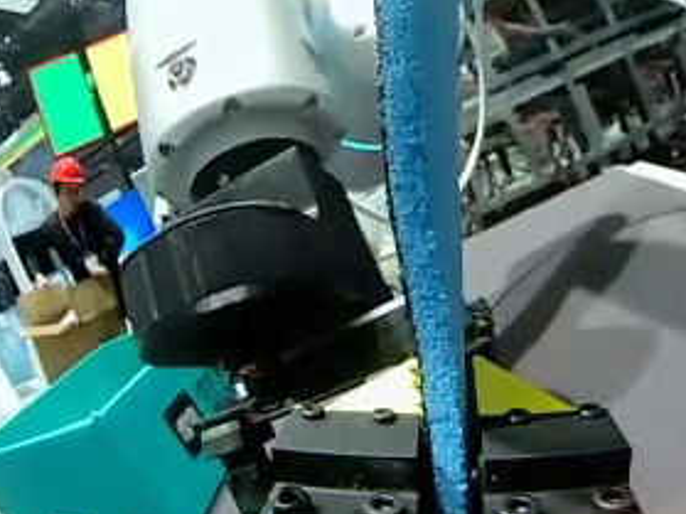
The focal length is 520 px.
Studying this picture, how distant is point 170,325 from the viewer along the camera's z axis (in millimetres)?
137

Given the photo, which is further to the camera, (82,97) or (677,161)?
(82,97)

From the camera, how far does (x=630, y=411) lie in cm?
29.8

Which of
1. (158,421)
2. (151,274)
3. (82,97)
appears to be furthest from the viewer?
(82,97)

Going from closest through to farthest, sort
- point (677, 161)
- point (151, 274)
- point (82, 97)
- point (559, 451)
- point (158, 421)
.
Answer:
point (559, 451) < point (151, 274) < point (158, 421) < point (677, 161) < point (82, 97)

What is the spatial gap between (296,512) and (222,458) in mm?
152

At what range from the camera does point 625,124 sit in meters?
2.110

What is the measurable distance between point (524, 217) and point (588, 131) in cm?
150.5

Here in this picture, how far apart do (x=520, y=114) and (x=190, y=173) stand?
214.3 centimetres

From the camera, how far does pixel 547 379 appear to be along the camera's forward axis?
394 millimetres

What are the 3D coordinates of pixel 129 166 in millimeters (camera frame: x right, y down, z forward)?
(-3196, -1179, 7142)

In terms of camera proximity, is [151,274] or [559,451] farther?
[151,274]

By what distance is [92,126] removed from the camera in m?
6.729

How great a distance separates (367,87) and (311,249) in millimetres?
167

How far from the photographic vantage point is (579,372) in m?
0.377

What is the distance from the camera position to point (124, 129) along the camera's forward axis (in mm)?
7045

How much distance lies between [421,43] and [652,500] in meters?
0.275

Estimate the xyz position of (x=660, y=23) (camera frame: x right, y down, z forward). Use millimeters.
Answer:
(1396, -1036, 1844)

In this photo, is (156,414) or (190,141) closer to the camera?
(190,141)

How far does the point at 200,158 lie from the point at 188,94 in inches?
1.06

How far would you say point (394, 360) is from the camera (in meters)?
0.187

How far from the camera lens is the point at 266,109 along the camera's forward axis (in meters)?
0.204

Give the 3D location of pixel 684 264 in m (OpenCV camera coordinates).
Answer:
(0.319, 0.017, 0.418)
